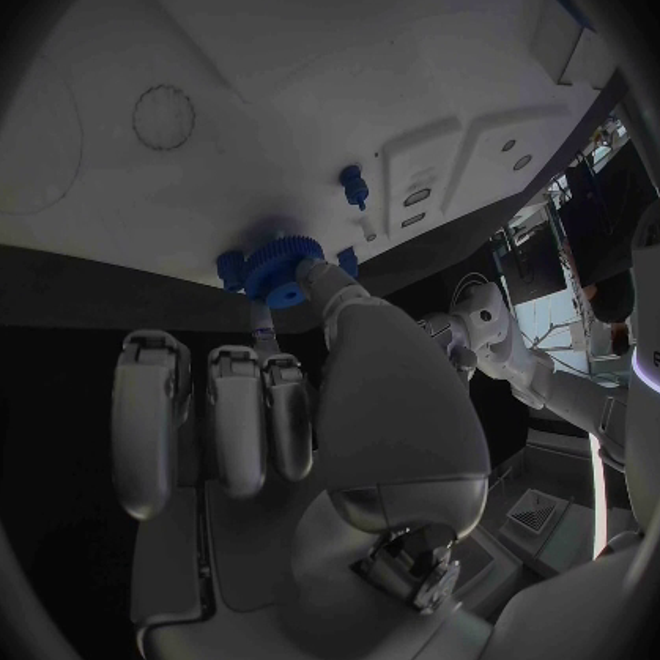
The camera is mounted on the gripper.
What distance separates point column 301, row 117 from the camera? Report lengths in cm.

The camera is 7.3 cm from point column 301, row 117.

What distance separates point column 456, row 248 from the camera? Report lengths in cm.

The camera is 41.2 cm from point column 456, row 248.

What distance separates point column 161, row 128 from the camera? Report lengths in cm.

The camera is 4.7 cm from point column 161, row 128.

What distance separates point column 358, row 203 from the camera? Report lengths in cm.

The camera is 12.0 cm from point column 358, row 203.

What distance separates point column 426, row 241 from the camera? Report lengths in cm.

The camera is 30.1 cm from point column 426, row 241.

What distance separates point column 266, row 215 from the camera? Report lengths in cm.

The camera is 12.4 cm from point column 266, row 215.

